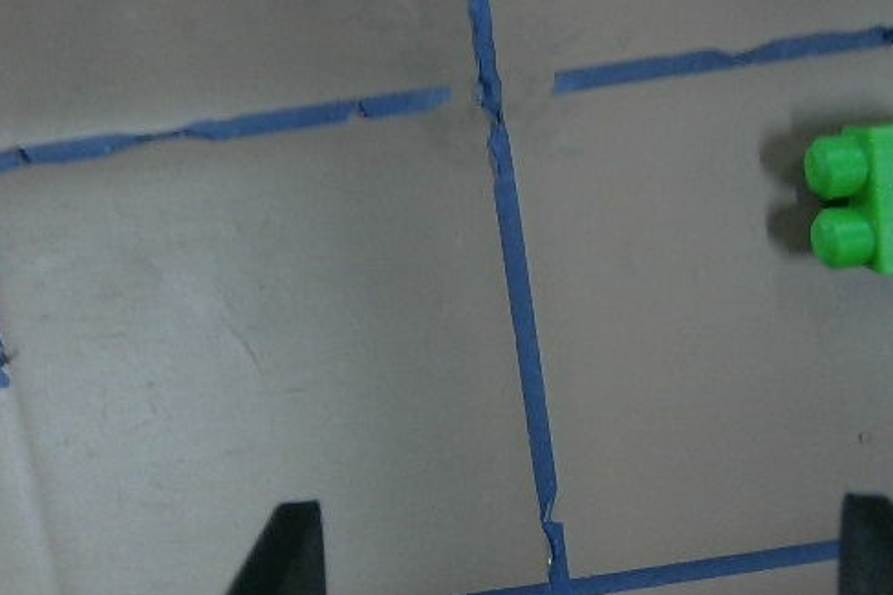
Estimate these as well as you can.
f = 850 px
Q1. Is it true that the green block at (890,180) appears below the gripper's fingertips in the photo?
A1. No.

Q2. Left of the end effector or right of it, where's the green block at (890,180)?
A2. The green block at (890,180)? right.

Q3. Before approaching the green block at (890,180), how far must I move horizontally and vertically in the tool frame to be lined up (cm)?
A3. Shift 14.2cm to the right and 4.9cm up.

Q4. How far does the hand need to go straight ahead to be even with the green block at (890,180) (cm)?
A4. About 19.7cm along the axis.

